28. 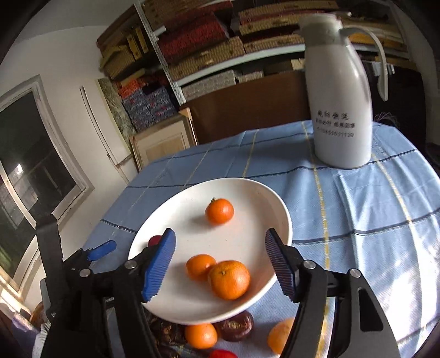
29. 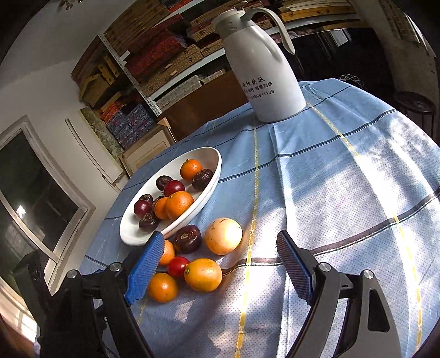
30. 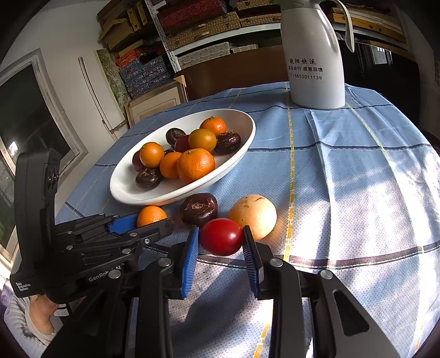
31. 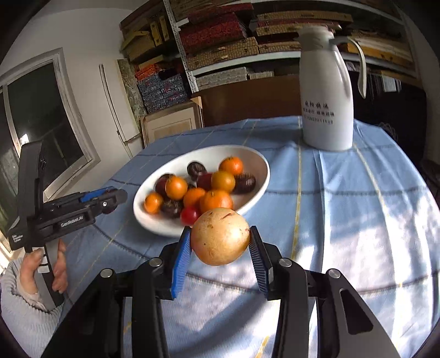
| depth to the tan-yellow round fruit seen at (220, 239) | 10.2 cm |
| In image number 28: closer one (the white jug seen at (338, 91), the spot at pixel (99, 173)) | The white jug seen at (338, 91) |
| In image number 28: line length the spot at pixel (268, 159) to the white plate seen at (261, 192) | 15.2 cm |
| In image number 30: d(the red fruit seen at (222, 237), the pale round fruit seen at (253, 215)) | 3.5 cm |
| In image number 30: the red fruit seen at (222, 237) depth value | 11.1 cm |
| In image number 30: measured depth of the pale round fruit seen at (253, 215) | 13.4 cm |
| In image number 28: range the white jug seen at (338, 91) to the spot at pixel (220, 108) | 95.6 cm |
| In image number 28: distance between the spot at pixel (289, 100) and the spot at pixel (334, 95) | 81.8 cm |
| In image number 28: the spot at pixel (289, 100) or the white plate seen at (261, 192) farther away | The spot at pixel (289, 100) |
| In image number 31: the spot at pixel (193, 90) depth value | 117.1 cm |
